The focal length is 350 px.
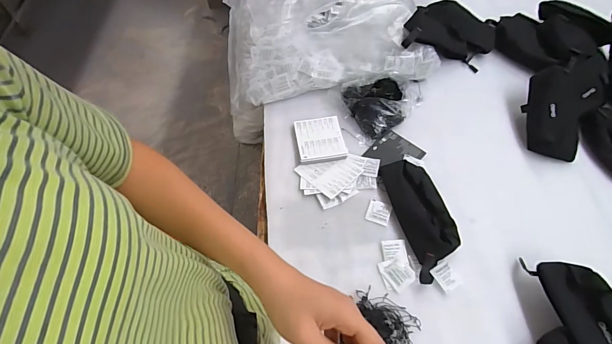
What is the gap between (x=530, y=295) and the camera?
53.4cm

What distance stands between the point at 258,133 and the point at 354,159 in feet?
3.061

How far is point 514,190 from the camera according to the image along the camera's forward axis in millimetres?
646

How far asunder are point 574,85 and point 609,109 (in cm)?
8.8

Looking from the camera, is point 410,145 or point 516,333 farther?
point 410,145

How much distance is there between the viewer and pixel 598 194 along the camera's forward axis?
2.079ft

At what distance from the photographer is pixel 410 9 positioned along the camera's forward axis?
0.813 metres

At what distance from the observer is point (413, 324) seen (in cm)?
51.1

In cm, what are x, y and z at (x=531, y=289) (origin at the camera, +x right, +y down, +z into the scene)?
(35.1, 18.4, 53.8)

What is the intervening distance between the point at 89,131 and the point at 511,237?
629mm

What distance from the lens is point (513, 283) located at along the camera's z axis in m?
0.547

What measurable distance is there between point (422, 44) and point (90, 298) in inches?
28.99

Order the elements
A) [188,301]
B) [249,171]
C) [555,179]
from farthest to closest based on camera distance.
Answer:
1. [249,171]
2. [555,179]
3. [188,301]

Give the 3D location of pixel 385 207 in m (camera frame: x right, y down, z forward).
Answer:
(0.140, 0.062, 0.611)

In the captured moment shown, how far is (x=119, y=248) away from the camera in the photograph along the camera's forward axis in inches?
8.19

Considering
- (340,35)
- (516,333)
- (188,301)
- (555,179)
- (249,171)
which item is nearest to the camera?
(188,301)

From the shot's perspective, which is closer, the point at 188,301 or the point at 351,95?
the point at 188,301

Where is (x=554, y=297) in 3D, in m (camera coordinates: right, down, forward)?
(0.362, 0.183, 0.504)

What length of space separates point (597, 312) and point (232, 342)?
0.494 m

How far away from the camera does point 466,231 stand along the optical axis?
1.951ft

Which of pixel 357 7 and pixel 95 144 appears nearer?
pixel 95 144

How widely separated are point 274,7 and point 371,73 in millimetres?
280

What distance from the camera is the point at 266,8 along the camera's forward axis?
0.785 metres
